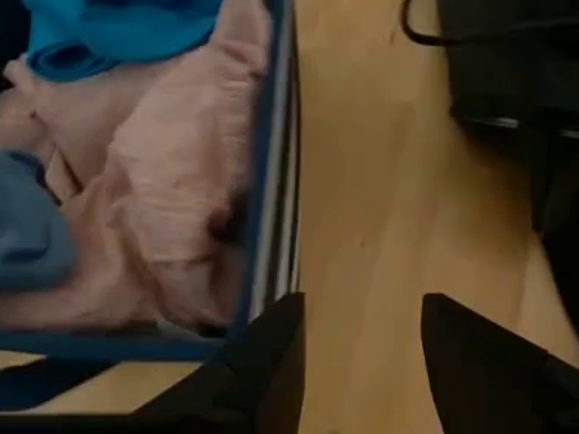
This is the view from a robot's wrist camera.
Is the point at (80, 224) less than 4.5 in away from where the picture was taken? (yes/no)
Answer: no
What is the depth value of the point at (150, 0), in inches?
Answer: roughly 12.0 in
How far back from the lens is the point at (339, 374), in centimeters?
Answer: roughly 39.7 cm
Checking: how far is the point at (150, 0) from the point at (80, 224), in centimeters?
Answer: roughly 14.3 cm
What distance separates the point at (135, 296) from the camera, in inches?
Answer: roughly 10.3 in
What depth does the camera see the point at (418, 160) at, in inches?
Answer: roughly 18.1 in
